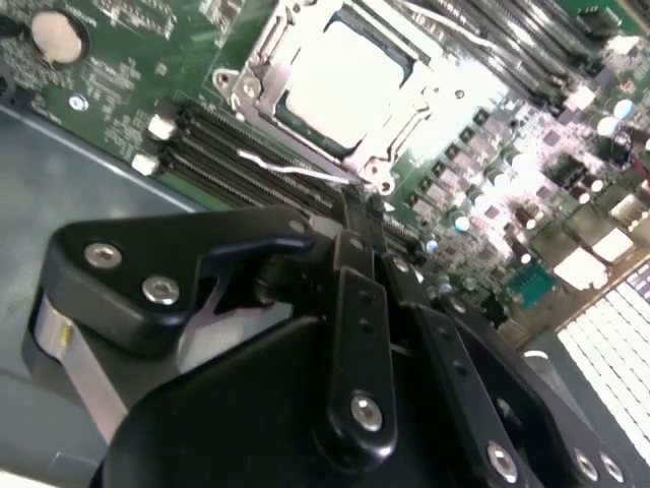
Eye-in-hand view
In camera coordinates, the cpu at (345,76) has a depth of 17.5 centimeters.
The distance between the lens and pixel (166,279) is 7.4 centimeters.
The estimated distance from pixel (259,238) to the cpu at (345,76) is 10.6 centimeters.
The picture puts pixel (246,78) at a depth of 17.8 centimeters.
